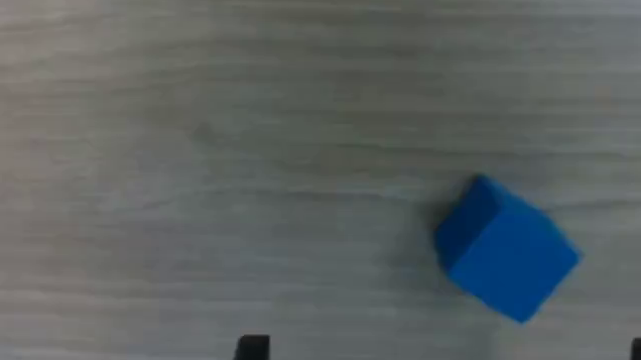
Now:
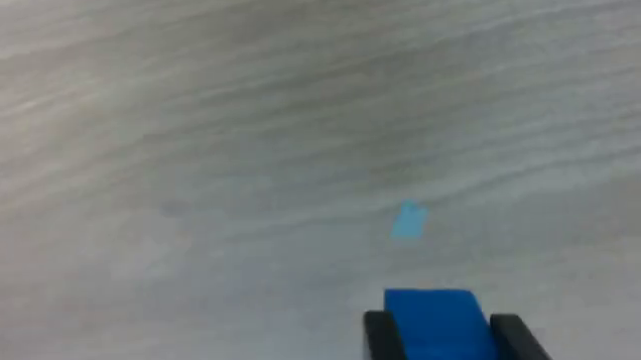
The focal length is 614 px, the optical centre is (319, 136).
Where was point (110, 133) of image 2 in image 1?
[160, 23]
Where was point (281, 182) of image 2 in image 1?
[343, 135]
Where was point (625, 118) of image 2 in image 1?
out of view
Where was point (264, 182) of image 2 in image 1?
[323, 130]
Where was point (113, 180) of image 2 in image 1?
[145, 81]
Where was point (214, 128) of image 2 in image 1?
[284, 49]
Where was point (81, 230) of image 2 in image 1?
[87, 134]
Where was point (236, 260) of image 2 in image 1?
[260, 219]
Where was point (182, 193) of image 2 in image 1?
[223, 119]
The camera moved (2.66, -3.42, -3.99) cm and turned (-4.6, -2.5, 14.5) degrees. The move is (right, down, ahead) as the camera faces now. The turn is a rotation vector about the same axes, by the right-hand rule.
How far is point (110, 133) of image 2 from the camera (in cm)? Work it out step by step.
In image 1: (160, 23)
Lens distortion: small
Corrected for the turn = (160, 23) rotated by (4.6, 2.5, -14.5) degrees = (156, 14)
Shift in y = 14 - 133 = -119 px
Pixels from centre = 14 - 136 = -122 px
Depth = (focal length * move down - pixels from centre * move ahead) / shift = (614 * (-3.42) - (-122) * (-3.99)) / (-119) = (-2099.88 - 486.78) / (-119) = -2586.66 / (-119) = 21.7 cm
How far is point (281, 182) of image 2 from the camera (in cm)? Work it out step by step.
In image 1: (343, 135)
Lens distortion: small
Corrected for the turn = (343, 135) rotated by (4.6, 2.5, -14.5) degrees = (363, 77)
Shift in y = 77 - 182 = -105 px
Pixels from centre = 77 - 136 = -59 px
Depth = (focal length * move down - pixels from centre * move ahead) / shift = (614 * (-3.42) - (-59) * (-3.99)) / (-105) = (-2099.88 - 235.41) / (-105) = -2335.29 / (-105) = 22.2 cm
